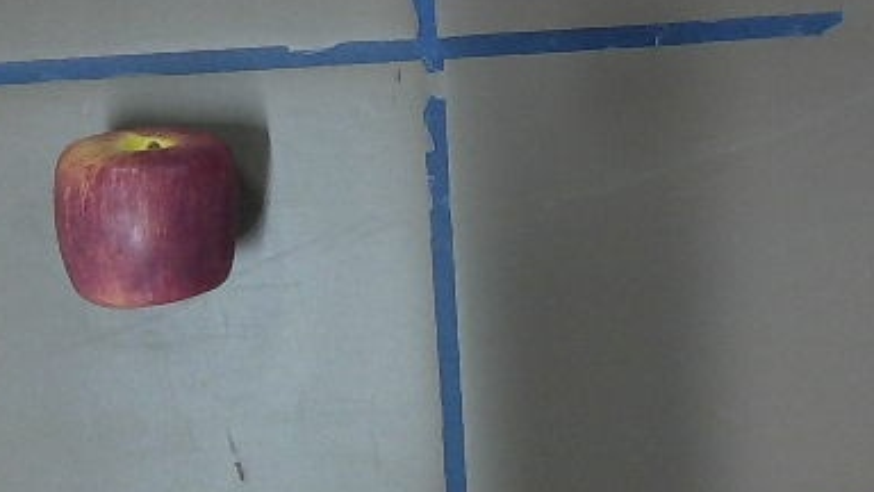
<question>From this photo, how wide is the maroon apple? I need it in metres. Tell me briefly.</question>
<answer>My estimate is 0.072 m.</answer>
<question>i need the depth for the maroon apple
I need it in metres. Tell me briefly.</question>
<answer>The maroon apple sits about 0.414 m away.</answer>
